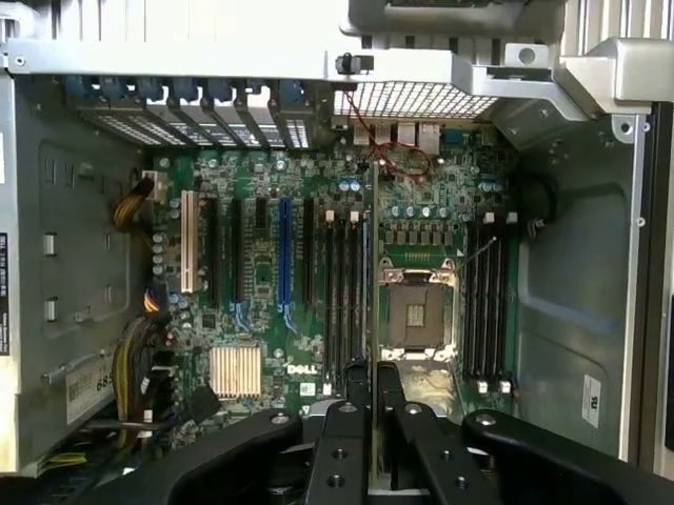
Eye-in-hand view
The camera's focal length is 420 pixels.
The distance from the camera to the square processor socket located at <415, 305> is 37 cm.
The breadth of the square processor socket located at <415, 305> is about 5 cm.
